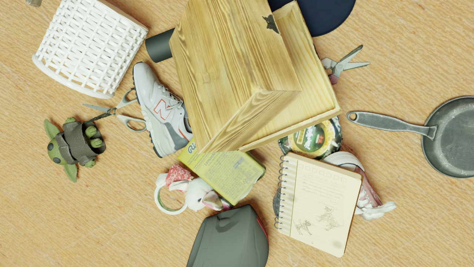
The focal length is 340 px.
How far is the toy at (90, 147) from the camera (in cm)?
87.9
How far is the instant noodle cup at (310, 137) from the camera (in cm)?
76.8
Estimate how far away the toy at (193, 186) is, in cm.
82.0
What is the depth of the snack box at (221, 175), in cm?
78.4
